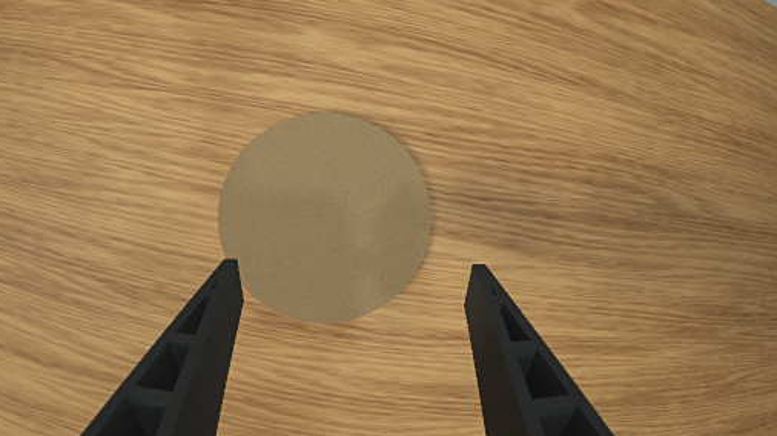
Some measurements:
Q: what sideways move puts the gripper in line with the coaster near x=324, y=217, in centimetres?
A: From here, 1.5 cm left.
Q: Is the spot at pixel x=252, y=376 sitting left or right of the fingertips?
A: Going by the photo, left.
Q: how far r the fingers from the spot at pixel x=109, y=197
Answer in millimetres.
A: It's 150 mm.
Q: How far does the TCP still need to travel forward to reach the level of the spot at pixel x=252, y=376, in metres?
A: Estimated 0.045 m.
